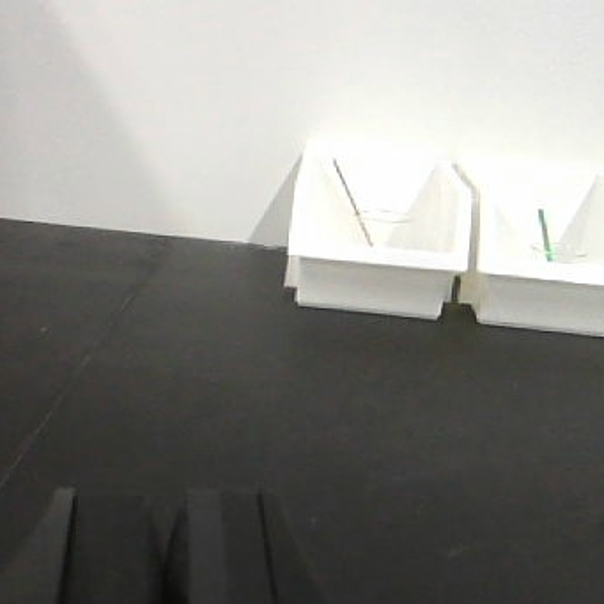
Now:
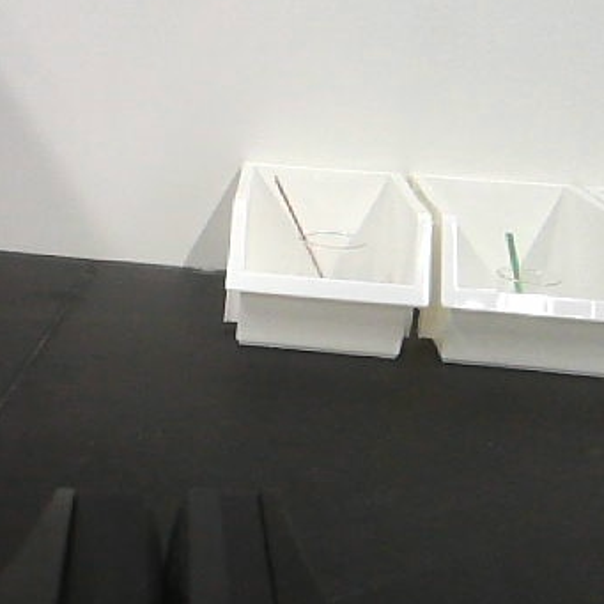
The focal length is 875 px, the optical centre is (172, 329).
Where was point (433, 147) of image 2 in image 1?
[477, 136]
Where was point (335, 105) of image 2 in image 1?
[389, 97]
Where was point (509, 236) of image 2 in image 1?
[540, 212]
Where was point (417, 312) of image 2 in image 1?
[457, 279]
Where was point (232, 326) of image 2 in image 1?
[292, 290]
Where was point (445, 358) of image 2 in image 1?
[481, 320]
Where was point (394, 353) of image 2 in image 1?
[435, 315]
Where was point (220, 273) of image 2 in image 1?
[281, 248]
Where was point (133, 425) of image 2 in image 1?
[210, 363]
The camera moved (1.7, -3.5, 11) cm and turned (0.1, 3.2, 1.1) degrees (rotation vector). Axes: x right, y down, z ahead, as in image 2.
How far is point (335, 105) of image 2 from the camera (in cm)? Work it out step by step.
In image 1: (389, 97)
Lens distortion: small
Corrected for the turn = (389, 97) rotated by (-0.1, -3.2, -1.1) degrees = (333, 98)
Shift in y = 98 − 105 = -7 px, too small to triangulate
Depth ≈ 83.5 cm
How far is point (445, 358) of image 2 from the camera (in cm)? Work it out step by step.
In image 1: (481, 320)
Lens distortion: small
Corrected for the turn = (481, 320) rotated by (-0.1, -3.2, -1.1) degrees = (427, 316)
Shift in y = 316 − 358 = -42 px
Pixels from centre = 316 − 329 = -13 px
Depth = (focal length × move down − pixels from centre × move ahead) ÷ shift = (875 × (-3.5) − (-13) × 11) ÷ (-42) = (-3062.5 − (-143)) ÷ (-42) = -2919.5 ÷ (-42) = 69.5 cm
